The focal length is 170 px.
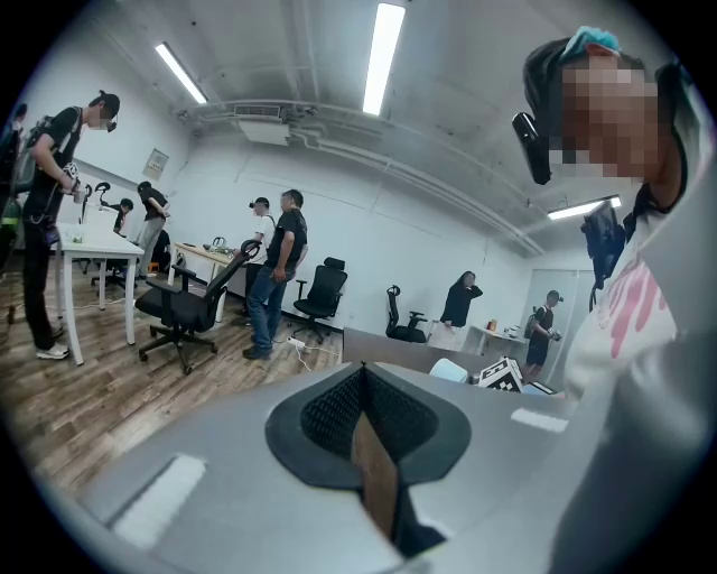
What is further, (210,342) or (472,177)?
(472,177)

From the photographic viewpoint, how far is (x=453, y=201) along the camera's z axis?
2537 millimetres

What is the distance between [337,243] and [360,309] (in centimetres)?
117.4

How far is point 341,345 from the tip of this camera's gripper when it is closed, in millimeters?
2425

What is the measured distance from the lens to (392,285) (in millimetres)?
2643

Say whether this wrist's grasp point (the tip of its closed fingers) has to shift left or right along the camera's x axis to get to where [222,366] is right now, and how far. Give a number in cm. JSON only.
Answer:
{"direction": "left", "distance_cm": 117.9}

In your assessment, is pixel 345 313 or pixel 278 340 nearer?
pixel 278 340

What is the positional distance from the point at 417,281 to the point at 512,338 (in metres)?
2.503

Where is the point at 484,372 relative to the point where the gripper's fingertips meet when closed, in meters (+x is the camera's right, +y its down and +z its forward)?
(0.227, 0.126, 0.145)

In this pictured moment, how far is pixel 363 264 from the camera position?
2.790 metres

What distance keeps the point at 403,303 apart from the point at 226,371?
8.570 feet

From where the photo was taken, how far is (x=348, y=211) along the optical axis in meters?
2.738

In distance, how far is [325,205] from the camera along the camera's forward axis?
2700 millimetres

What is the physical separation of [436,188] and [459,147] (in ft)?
3.594

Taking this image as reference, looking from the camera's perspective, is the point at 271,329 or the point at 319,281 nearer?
the point at 271,329

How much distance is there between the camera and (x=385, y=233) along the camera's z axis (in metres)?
2.807

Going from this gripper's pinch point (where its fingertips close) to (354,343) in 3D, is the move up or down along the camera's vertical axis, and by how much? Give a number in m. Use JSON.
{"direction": "down", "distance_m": 0.228}

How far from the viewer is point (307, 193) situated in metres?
2.662

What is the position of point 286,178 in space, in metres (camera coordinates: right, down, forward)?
(-1.348, -1.802, 2.610)

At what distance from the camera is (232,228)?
255.0 cm

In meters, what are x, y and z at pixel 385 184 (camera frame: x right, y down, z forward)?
(0.440, -1.706, 2.776)

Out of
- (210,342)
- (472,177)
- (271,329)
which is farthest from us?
(472,177)

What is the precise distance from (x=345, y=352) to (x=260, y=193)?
321.5 cm

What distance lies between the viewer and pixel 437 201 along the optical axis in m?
2.879

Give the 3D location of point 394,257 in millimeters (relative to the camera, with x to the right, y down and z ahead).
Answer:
(573, -377, 2832)

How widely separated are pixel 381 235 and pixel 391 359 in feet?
7.910

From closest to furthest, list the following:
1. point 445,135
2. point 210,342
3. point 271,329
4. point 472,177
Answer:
1. point 210,342
2. point 271,329
3. point 445,135
4. point 472,177
